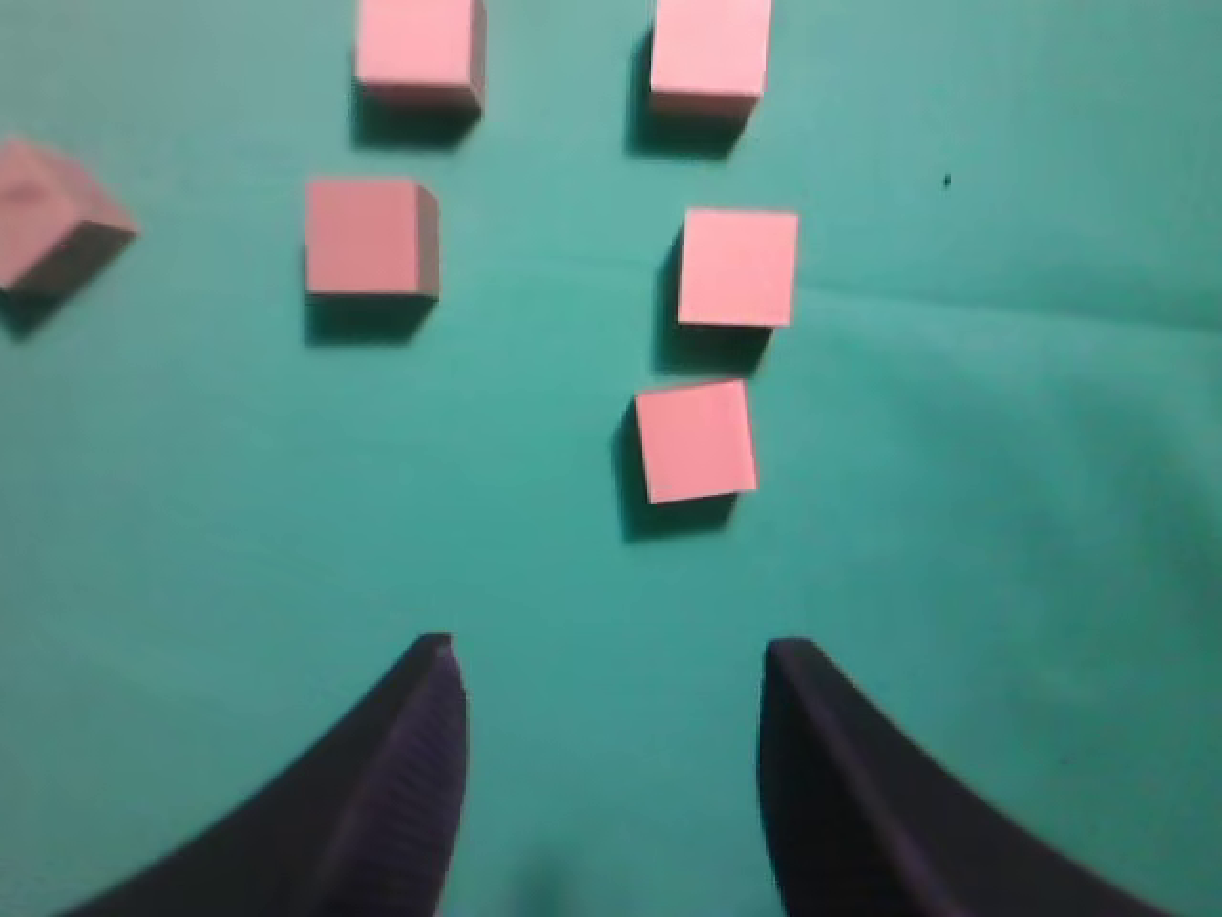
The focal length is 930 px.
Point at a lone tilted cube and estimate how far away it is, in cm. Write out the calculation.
Location: (48, 213)
Edges: (68, 159), (68, 293)
Span in pixels = 293 - 159 = 134 px
Actual span ≈ 3.8 cm
Distance = focal length * actual span / span in pixels = 930 * 3.8 / 134 = 26.4 cm
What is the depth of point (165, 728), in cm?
28.5
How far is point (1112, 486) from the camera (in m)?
0.278
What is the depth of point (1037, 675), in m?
0.281
